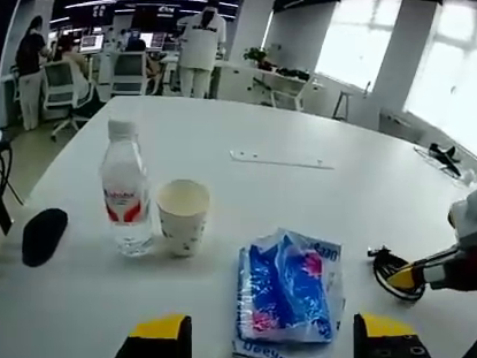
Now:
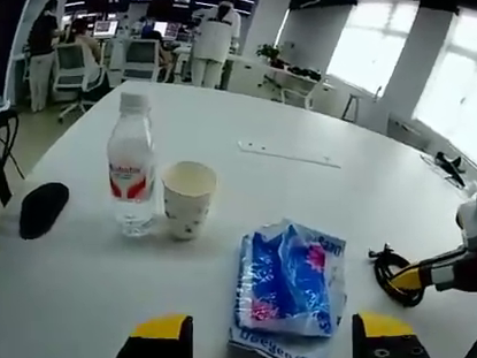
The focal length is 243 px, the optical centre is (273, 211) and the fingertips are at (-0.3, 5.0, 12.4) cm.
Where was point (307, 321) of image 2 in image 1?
[306, 329]
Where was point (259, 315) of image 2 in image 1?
[260, 326]
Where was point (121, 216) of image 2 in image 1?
[120, 239]
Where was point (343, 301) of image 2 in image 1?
[341, 305]
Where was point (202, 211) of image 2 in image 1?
[198, 228]
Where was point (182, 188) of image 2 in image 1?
[176, 209]
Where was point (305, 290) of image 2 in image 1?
[303, 298]
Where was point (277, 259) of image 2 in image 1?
[274, 270]
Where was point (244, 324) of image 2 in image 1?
[246, 335]
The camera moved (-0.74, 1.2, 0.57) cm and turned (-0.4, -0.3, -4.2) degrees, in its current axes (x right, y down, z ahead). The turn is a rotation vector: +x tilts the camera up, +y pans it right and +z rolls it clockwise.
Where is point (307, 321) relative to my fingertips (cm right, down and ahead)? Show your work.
Same point in image 1: (306, 329)
Lens distortion: too large to triangulate
Estimated depth ≈ 21.4 cm
Right of the camera ≈ 3.2 cm
Down from the camera ≈ 10.5 cm
From the fingertips = (right, down, depth) − fingertips = (3.2, 10.5, 21.4) − (-0.3, 5.0, 12.4) = (3.5, 5.5, 9.0) cm
If I closed now, would that point be between the fingertips? no
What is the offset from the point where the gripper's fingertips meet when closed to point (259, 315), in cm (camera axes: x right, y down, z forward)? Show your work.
Same point in image 1: (260, 326)
Lens distortion: too large to triangulate
Estimated depth ≈ 22.5 cm
Right of the camera ≈ -1.4 cm
Down from the camera ≈ 10.4 cm
From the fingertips = (right, down, depth) − fingertips = (-1.4, 10.4, 22.5) − (-0.3, 5.0, 12.4) = (-1.1, 5.4, 10.1) cm
If I closed now, would that point be between the fingertips? no
